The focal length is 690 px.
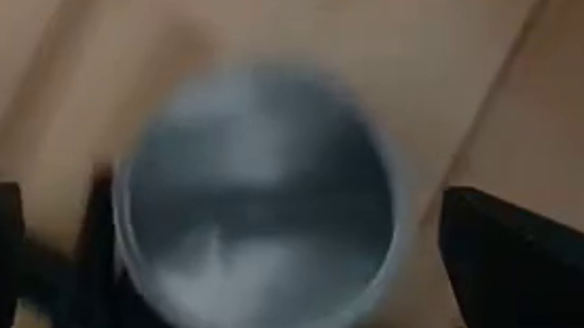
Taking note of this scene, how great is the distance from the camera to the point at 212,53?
0.852 ft

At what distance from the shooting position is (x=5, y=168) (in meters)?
0.267

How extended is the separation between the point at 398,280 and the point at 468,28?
0.096m

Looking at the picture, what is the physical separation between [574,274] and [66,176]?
219 millimetres

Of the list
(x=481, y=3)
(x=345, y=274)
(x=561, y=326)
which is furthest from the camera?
(x=481, y=3)

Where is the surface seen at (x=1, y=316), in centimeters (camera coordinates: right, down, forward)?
(-4.1, 2.2, 9.4)

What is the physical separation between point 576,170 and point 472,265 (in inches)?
6.85

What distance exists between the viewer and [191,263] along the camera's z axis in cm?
18.3

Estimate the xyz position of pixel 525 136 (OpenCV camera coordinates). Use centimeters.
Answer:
(8.2, -1.1, 26.1)

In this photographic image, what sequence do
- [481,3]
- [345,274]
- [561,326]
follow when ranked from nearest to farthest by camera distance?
1. [561,326]
2. [345,274]
3. [481,3]

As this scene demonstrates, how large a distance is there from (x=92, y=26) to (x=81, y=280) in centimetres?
9.8

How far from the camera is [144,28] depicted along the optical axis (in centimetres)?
26.0

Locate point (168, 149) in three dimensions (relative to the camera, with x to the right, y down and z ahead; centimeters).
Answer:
(-3.3, -0.4, 17.8)

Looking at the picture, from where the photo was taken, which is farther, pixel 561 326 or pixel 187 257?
pixel 187 257

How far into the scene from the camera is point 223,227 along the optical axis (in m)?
0.184

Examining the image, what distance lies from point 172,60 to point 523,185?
13.6cm

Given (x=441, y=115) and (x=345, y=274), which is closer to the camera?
(x=345, y=274)

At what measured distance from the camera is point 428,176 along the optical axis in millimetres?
263

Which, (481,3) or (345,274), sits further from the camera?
(481,3)

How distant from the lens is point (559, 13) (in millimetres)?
256

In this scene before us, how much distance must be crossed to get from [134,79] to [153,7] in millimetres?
29

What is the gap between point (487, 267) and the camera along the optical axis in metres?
0.100

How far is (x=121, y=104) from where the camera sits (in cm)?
26.3
